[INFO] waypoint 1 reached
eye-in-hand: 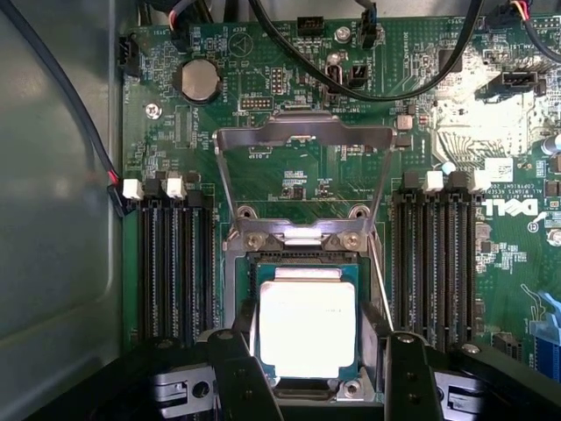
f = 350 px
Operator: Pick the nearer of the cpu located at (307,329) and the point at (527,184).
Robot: the cpu located at (307,329)
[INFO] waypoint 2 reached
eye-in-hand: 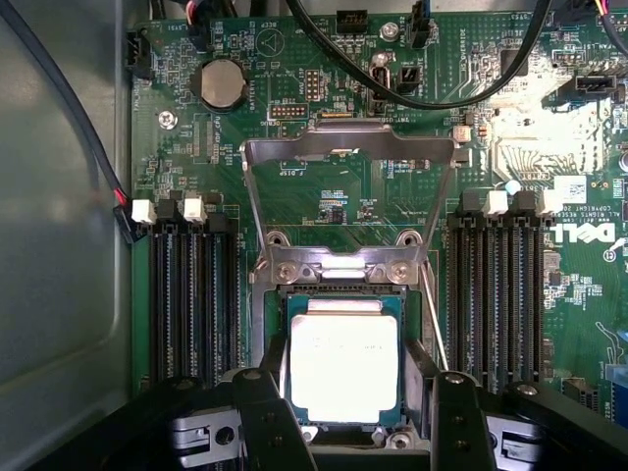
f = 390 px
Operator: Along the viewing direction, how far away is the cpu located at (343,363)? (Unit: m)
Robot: about 0.142 metres
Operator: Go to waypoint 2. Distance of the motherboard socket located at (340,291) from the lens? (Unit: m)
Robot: about 0.158 metres
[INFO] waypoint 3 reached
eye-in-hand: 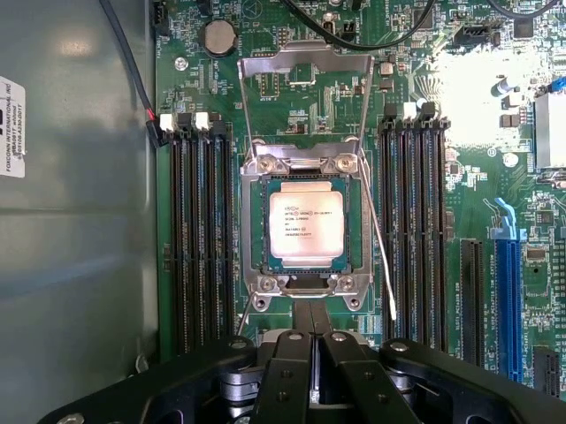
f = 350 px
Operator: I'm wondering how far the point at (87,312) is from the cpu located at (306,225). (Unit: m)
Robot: about 0.117 metres
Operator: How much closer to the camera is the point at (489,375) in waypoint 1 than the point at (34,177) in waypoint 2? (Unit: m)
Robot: 0.027 metres
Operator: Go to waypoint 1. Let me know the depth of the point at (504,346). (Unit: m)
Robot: about 0.158 metres
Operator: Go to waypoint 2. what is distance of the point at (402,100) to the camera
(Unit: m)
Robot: about 0.143 metres
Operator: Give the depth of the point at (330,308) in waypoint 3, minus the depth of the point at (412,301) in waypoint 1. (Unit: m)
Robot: 0.045 metres
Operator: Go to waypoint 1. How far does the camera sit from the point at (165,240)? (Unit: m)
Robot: about 0.170 metres
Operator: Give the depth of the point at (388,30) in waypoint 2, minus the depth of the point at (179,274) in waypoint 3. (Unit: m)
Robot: -0.051 metres
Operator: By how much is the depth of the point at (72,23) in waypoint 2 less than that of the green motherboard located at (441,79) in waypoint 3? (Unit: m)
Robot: 0.073 metres
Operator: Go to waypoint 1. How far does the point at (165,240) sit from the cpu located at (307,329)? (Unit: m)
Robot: about 0.081 metres
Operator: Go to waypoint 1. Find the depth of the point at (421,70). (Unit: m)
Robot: about 0.166 metres
